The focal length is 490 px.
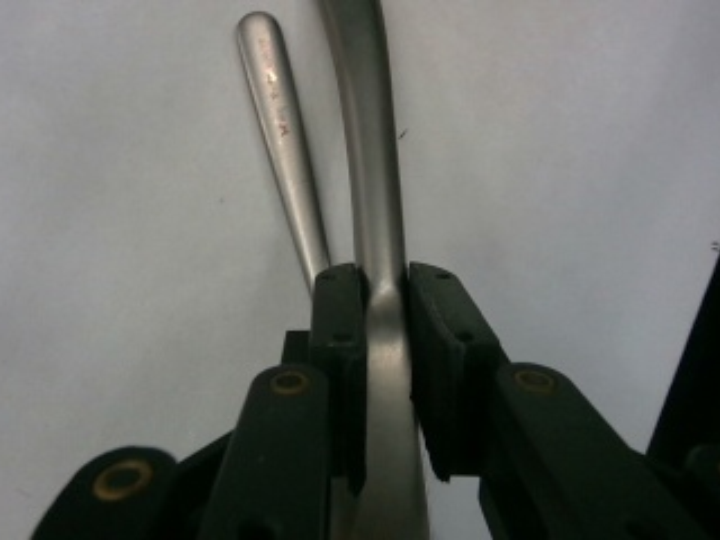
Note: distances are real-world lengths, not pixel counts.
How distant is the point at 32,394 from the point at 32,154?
0.066 m

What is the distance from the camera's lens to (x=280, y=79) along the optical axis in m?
0.140

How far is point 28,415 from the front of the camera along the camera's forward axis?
12.6 centimetres

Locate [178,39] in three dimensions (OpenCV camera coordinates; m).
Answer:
(-0.052, -0.067, 0.139)

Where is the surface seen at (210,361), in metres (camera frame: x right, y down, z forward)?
(-0.041, 0.025, 0.133)

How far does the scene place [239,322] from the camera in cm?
13.4

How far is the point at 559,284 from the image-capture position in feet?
0.480

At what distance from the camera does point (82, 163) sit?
0.133m

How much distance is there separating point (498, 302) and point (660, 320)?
0.166 ft

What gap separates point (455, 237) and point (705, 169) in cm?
8.3

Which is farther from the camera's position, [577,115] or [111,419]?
[577,115]

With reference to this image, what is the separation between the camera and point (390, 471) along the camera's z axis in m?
0.086

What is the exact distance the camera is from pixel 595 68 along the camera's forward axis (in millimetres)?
153

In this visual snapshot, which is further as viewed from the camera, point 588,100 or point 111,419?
point 588,100

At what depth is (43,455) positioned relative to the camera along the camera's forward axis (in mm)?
125

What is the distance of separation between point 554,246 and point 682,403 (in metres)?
0.062

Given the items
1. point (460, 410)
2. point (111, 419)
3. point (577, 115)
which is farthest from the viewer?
point (577, 115)

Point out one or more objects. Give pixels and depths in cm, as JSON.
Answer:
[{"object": "steel utensil", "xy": [376, 169], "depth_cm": 9.3}]
